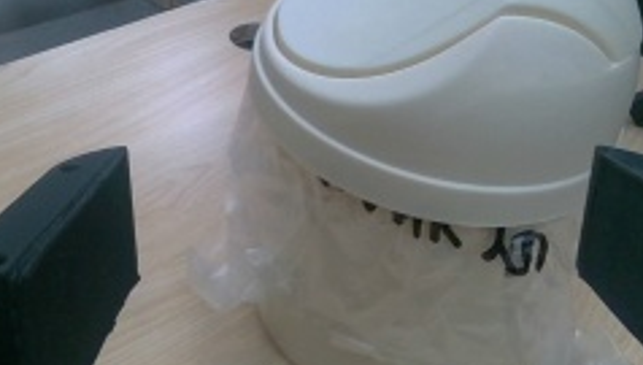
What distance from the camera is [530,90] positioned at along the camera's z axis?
159 mm

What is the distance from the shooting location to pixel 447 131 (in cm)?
16.2

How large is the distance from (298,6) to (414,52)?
0.06m

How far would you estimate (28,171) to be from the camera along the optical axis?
342 millimetres

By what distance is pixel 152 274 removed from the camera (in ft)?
0.97

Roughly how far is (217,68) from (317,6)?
26.7 centimetres

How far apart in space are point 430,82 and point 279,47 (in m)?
0.06

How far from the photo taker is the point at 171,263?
304 mm

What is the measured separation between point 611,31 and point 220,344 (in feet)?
0.67

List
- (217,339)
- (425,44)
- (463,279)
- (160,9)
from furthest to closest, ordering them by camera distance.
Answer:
(160,9) → (217,339) → (463,279) → (425,44)

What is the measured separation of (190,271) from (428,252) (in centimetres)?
15.1

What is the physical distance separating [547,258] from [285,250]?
0.09 metres

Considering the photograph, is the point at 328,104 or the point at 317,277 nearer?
the point at 328,104

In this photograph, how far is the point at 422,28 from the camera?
0.17 metres

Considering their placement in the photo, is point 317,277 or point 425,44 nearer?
point 425,44

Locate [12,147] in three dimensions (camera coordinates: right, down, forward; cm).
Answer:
(-19.4, -2.2, 35.7)

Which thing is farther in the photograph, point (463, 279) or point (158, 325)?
point (158, 325)

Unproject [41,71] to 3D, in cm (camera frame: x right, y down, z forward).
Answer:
(-20.8, -8.2, 42.2)

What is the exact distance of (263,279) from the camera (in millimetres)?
211

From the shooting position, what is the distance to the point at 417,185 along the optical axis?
16.9cm

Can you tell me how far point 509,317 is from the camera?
0.20 m

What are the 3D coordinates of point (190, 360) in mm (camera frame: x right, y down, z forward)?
(-59, 79, 264)

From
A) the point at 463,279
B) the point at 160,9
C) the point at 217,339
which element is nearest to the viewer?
the point at 463,279
